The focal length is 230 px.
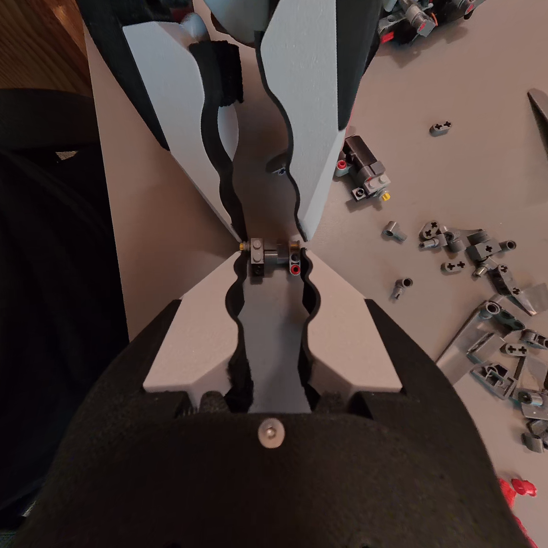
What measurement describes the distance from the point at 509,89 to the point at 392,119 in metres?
0.10

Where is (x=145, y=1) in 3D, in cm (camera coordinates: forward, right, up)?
(7.4, -4.2, 8.8)

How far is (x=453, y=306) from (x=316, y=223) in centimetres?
11.4

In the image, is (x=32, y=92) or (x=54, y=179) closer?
(x=54, y=179)

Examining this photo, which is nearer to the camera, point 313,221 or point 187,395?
point 187,395

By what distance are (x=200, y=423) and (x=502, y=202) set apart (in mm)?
236

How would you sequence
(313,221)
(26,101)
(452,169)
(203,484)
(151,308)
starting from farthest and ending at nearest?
(26,101) → (452,169) → (151,308) → (313,221) → (203,484)

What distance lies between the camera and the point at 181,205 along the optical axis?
160 millimetres

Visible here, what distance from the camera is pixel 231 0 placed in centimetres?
8.4

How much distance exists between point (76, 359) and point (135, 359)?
15.2 centimetres

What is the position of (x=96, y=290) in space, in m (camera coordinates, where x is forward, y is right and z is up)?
(0.191, -0.148, -0.013)

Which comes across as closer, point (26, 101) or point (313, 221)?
point (313, 221)

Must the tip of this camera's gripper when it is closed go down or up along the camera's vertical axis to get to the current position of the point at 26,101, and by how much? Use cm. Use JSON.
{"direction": "up", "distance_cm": 22.7}

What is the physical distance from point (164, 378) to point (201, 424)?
0.02m

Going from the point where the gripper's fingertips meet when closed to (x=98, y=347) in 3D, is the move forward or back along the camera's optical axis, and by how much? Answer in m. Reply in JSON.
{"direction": "forward", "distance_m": 0.035}

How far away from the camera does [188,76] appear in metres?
0.09

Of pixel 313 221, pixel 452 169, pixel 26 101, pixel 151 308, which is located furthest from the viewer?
pixel 26 101

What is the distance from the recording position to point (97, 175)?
292 millimetres

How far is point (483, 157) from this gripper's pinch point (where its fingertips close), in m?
0.18

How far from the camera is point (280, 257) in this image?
0.15m

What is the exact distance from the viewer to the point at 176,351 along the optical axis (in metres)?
0.07

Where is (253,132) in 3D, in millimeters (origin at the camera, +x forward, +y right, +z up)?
(170, -16, 105)

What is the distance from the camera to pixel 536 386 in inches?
5.85

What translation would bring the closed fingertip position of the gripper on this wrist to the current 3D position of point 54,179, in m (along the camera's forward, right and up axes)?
(0.067, -0.210, 0.075)

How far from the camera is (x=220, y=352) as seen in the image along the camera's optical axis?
2.80 inches

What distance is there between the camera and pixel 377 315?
3.37 inches

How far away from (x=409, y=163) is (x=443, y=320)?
0.12 m
